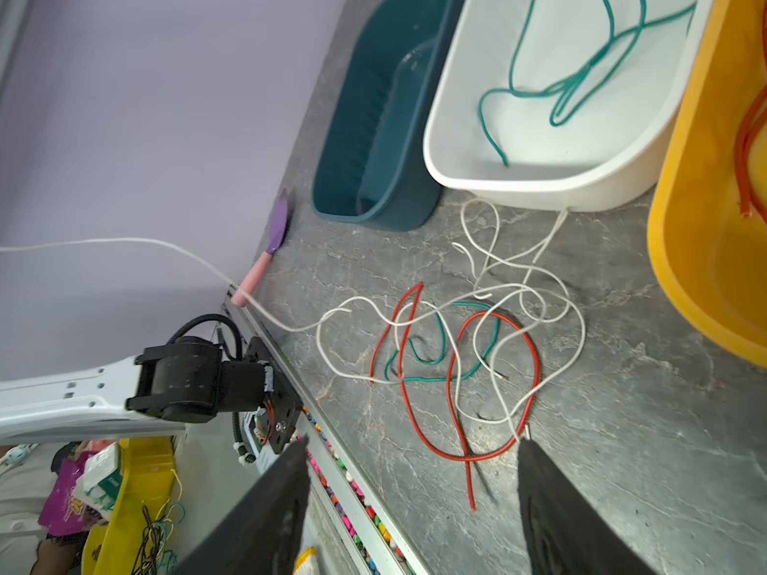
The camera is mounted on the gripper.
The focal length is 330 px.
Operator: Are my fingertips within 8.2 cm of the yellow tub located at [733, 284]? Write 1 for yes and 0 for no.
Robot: 0
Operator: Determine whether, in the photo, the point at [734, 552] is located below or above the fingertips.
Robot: below
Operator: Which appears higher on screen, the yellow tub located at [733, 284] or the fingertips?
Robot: the yellow tub located at [733, 284]
